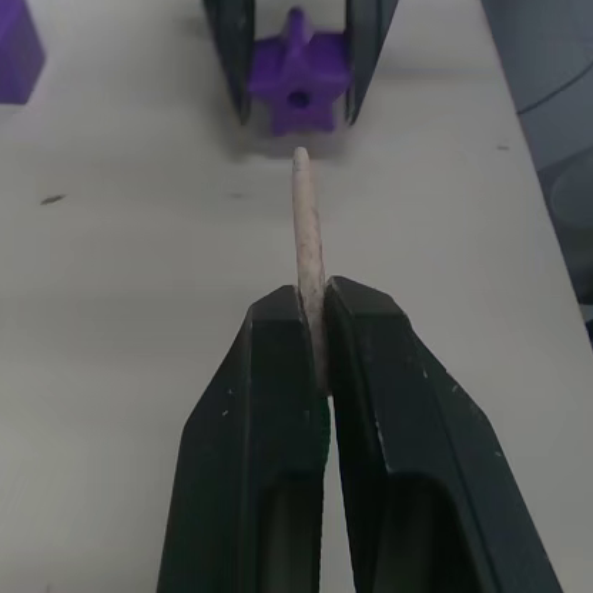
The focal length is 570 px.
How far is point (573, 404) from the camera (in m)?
0.148
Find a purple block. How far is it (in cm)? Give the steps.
Pixel: (300, 73)
Edge pixels: (299, 7), (299, 131)
Apparent size = 131 - 7 = 124 px
Actual size ≈ 4.0 cm
Distance from the camera = focal length · actual size / apparent size = 570 · 4.0 / 124 = 18.4 cm
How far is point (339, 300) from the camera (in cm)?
8.6
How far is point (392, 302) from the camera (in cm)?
8.3
